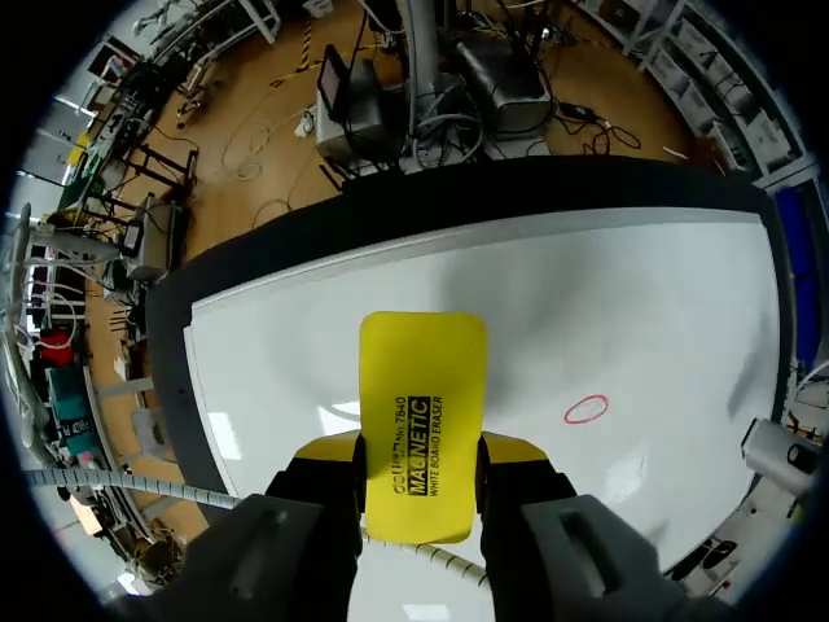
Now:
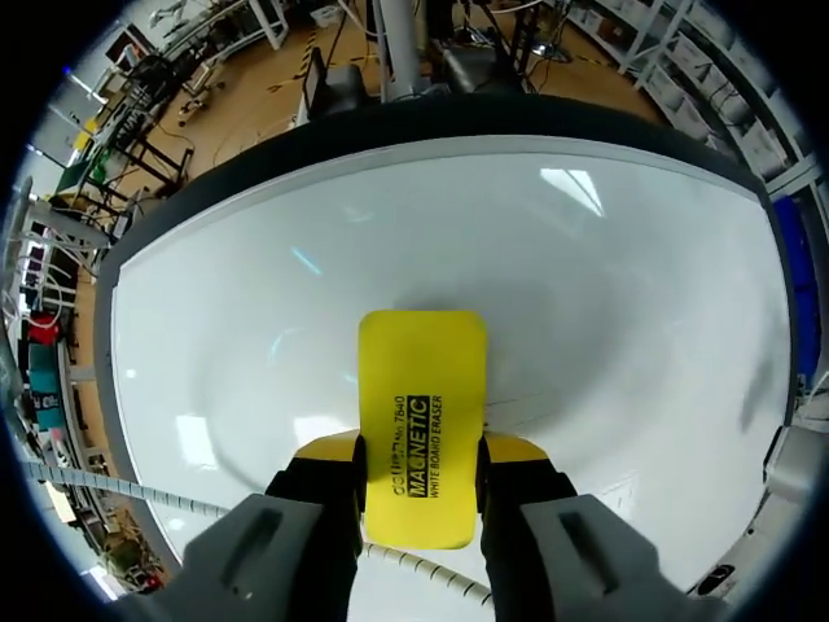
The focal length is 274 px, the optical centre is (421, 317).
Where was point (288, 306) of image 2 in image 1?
hidden
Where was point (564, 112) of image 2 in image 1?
[621, 180]
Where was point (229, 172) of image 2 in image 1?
[337, 219]
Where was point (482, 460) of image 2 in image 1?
on the gripper
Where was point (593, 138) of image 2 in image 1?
[641, 205]
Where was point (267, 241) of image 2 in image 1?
[415, 300]
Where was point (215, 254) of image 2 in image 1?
[353, 307]
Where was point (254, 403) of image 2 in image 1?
hidden
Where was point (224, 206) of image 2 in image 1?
[349, 259]
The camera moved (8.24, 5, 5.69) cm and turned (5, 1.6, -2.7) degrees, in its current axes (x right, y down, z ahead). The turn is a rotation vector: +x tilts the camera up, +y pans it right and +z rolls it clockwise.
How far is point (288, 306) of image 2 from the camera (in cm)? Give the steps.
Same point in image 1: hidden, so can't triangulate
Estimated depth ≈ 13.5 cm
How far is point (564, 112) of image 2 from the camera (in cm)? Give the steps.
Same point in image 1: (621, 180)
Lens distortion: too large to triangulate
Estimated depth ≈ 14.0 cm
